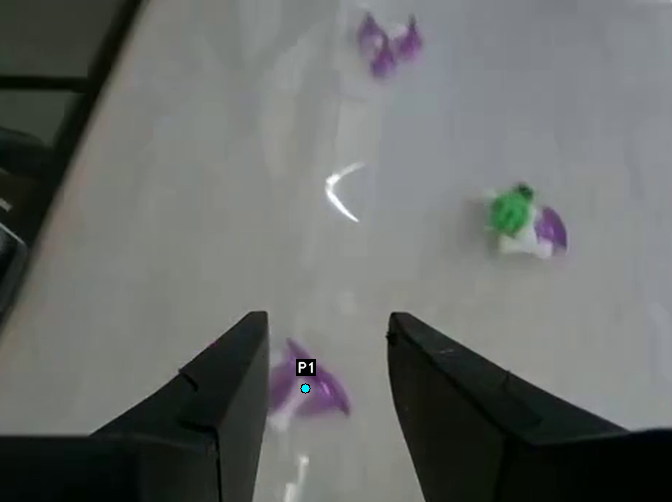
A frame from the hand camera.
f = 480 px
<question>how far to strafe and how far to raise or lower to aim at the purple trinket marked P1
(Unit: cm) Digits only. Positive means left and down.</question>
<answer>[+0.6, +7.1]</answer>
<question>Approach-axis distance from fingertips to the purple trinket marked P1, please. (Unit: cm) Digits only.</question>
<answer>8.0</answer>
